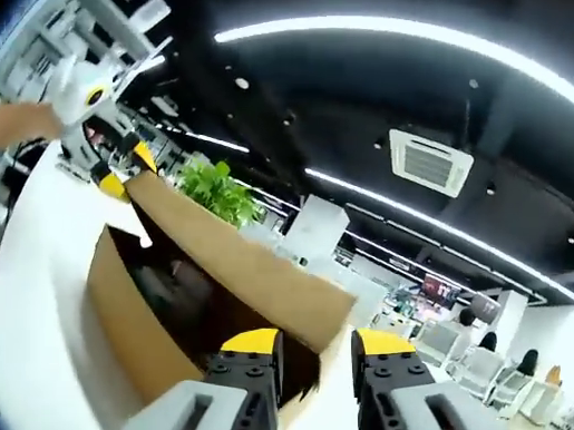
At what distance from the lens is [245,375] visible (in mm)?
67

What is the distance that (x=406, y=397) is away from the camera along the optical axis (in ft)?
0.153

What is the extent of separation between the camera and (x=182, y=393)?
5.1cm

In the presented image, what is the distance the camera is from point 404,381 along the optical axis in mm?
57

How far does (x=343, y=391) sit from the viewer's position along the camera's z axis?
0.425 meters

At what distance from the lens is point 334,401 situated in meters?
0.367

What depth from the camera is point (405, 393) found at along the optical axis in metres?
0.049

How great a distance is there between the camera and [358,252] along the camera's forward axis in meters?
3.240

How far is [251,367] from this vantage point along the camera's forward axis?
7.3 cm

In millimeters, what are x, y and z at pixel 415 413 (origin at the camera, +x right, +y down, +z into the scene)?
(33, 53, 38)
